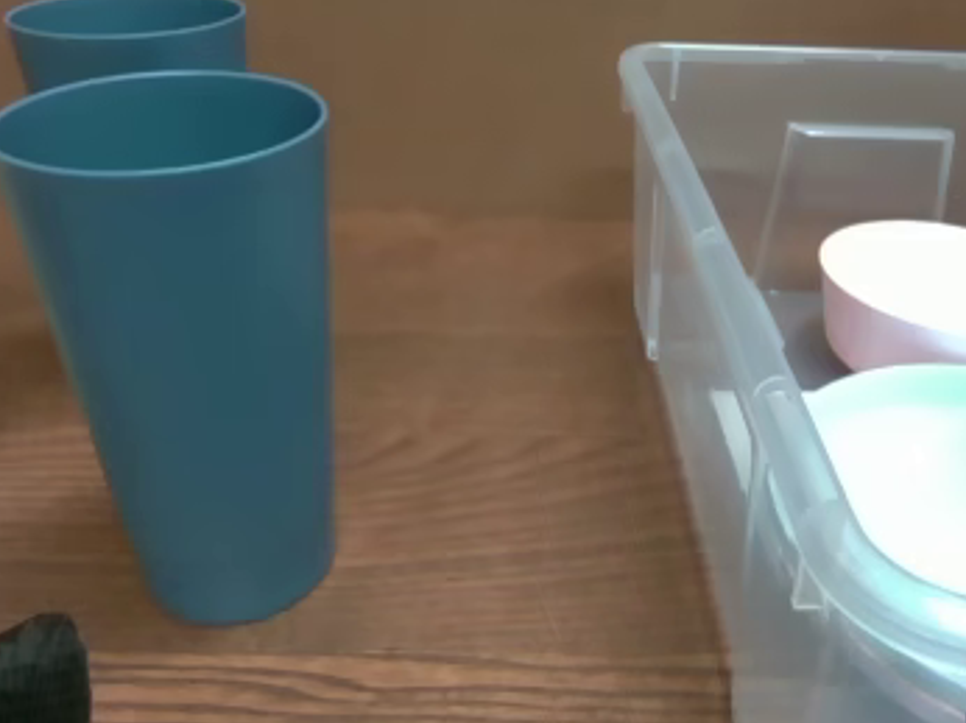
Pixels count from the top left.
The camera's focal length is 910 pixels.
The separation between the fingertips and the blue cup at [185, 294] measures 6.6 inches.
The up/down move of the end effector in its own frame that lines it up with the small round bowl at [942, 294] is 3.9 inches down.
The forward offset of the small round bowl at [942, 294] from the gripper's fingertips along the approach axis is 13.1 inches.
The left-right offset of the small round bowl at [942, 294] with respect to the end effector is 7.6 inches to the right.
